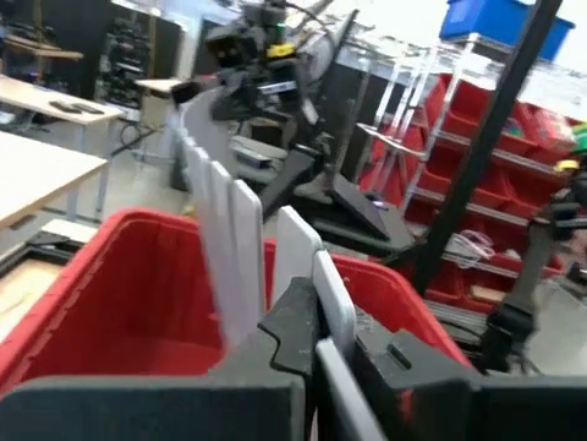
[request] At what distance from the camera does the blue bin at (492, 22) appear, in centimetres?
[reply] 194.2
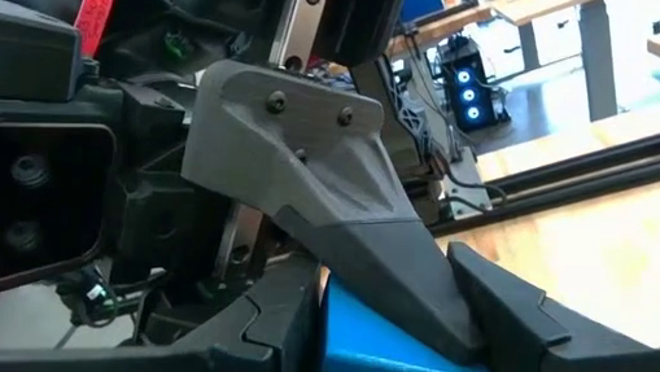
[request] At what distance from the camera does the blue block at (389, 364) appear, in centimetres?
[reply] 7.1
